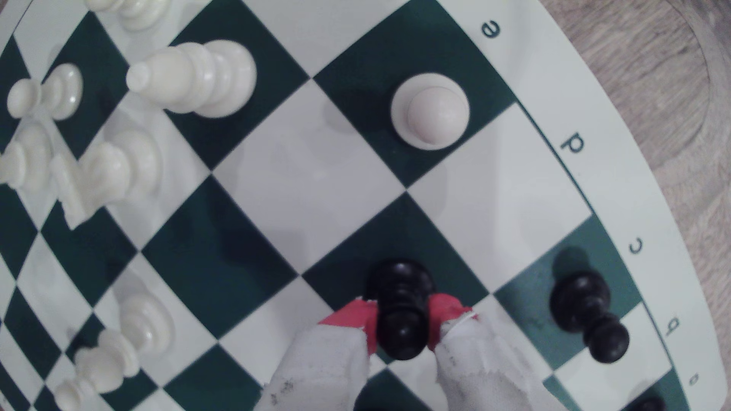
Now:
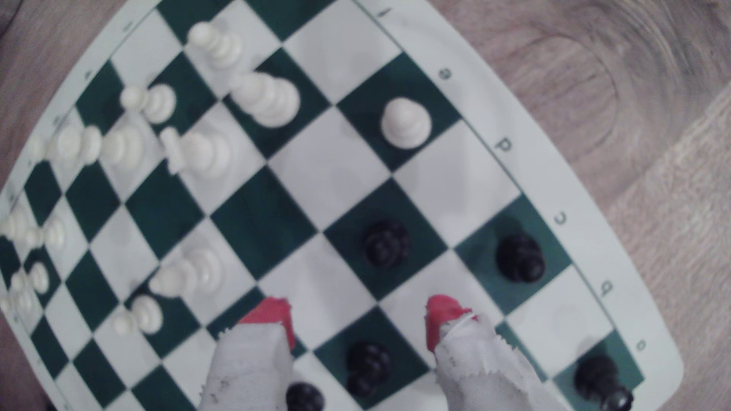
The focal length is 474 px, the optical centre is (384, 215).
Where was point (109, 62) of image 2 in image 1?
[12, 39]
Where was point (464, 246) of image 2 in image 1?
[509, 290]
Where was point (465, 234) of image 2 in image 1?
[512, 274]
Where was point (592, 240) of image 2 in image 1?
[668, 271]
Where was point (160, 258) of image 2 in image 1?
[92, 304]
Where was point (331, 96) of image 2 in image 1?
[307, 62]
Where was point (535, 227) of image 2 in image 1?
[606, 259]
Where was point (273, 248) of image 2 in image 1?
[234, 296]
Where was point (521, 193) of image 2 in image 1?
[592, 214]
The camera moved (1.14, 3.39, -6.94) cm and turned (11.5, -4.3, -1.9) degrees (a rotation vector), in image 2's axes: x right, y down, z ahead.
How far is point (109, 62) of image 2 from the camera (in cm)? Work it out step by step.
Match in image 1: (12, 39)
Lens distortion: too large to triangulate
Depth: about 20.3 cm
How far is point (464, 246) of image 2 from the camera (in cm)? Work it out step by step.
Match in image 1: (509, 290)
Lens distortion: small
Corrected for the turn = (509, 290) rotated by (-11.5, 4.3, 1.9) degrees = (552, 400)
Disparity in y = 400 - 246 = 154 px
Pixels from centre = 400 - 215 = 185 px
Depth = (focal length * move down - pixels from centre * move ahead) / disparity = (474 * 3.39 - 185 * (-6.94)) / 154 = (1606.86 - (-1283.9)) / 154 = 2890.76 / 154 = 18.8 cm
